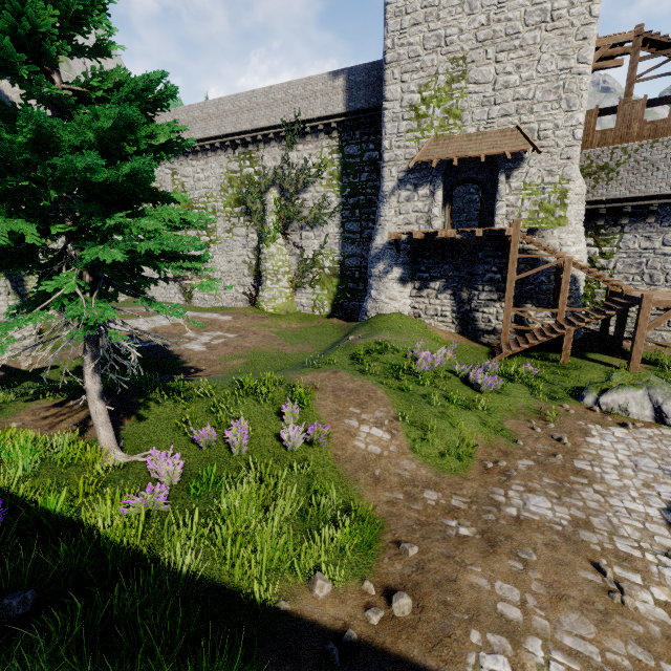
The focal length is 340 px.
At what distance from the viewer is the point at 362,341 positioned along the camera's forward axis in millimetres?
15500

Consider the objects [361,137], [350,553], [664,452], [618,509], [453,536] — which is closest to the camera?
[350,553]

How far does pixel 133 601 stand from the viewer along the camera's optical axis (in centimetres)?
376

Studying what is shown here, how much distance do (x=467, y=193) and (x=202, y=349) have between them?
71.6 ft

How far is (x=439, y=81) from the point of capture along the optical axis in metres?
17.7

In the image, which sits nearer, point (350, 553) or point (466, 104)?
point (350, 553)

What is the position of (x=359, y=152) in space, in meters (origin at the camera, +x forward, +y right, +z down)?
(22.88, 1.61, -12.47)

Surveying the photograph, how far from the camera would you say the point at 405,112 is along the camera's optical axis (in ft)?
61.1

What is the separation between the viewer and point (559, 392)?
1270 centimetres

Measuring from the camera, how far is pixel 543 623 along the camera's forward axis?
4410 millimetres

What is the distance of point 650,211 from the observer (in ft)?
55.3

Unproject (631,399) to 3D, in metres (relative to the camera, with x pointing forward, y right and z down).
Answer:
(10.95, 9.67, 2.11)

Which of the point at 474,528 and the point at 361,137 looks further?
the point at 361,137

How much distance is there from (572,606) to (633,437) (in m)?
7.26

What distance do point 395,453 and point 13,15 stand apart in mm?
10562

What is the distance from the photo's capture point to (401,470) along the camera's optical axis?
25.6ft

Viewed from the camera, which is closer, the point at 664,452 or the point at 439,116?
the point at 664,452

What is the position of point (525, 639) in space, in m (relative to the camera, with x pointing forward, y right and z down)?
(4.19, 2.38, 3.79)

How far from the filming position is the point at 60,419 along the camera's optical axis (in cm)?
933

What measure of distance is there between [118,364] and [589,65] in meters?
25.9

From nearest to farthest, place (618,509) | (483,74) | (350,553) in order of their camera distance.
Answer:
(350,553) < (618,509) < (483,74)

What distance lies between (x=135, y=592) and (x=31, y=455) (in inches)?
201

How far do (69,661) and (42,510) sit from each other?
304 cm
